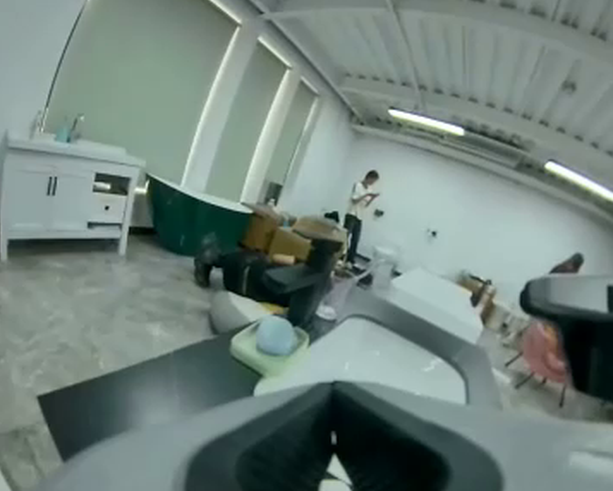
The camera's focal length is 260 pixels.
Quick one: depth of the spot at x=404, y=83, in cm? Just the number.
308.9

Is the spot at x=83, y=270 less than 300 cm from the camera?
Yes.

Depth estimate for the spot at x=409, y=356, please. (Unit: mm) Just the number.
510

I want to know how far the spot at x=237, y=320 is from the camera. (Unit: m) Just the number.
1.376

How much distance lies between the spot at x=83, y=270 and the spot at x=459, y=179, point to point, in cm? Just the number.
511.4

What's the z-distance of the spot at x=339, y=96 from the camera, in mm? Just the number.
4097

